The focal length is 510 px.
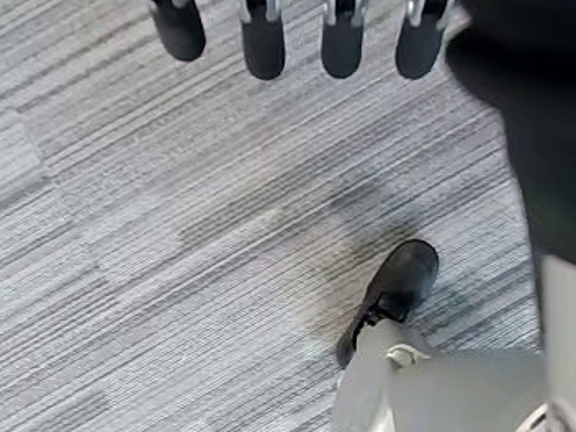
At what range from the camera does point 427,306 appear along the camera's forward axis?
2.087 feet

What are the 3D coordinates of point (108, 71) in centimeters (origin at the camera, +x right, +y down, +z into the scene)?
(-22.4, -18.2, 66.3)

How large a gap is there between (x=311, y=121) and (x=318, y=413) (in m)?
0.372

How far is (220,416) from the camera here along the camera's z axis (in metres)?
0.652

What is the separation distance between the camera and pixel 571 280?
0.236 ft

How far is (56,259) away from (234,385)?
0.924 feet

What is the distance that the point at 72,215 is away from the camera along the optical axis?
67.1 centimetres

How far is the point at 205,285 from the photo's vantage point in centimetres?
66.2

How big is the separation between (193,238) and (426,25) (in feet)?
1.724

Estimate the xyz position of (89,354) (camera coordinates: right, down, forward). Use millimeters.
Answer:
(-256, 180, 671)

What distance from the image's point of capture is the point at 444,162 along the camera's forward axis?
644mm

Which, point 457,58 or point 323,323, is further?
point 323,323

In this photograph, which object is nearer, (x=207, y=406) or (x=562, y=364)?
(x=562, y=364)

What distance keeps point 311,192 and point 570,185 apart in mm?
590

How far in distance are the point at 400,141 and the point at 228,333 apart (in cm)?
33.1

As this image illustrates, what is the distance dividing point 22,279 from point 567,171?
728 millimetres

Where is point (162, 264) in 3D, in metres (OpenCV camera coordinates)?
(-0.161, 0.063, 0.667)

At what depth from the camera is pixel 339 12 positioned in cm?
18.8

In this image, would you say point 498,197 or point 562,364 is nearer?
point 562,364

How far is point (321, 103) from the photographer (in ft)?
2.142

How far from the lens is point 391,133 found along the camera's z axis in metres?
0.648
